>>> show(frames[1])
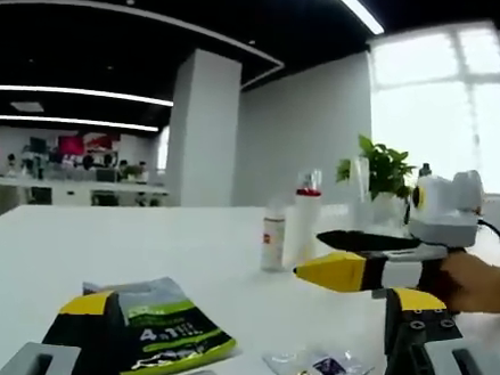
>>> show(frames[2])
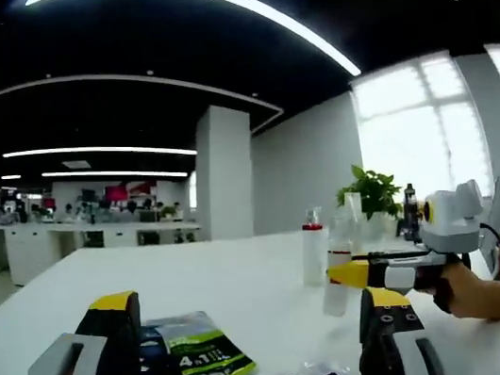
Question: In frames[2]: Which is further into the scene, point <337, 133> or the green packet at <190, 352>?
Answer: point <337, 133>

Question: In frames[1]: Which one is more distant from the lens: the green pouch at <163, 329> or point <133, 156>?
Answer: point <133, 156>

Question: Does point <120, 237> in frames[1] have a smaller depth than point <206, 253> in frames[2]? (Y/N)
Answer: Y

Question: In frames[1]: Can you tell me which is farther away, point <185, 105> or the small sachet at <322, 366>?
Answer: point <185, 105>

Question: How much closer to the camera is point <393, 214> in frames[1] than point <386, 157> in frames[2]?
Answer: 106 centimeters

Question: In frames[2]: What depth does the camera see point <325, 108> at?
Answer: 266 centimeters

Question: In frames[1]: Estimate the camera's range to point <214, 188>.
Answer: 291 centimeters

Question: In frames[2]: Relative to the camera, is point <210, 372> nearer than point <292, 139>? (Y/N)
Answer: Y

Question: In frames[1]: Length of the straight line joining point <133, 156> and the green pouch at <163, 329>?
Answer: 483 centimeters

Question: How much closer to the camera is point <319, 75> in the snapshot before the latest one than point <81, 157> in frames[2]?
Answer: 61 centimeters

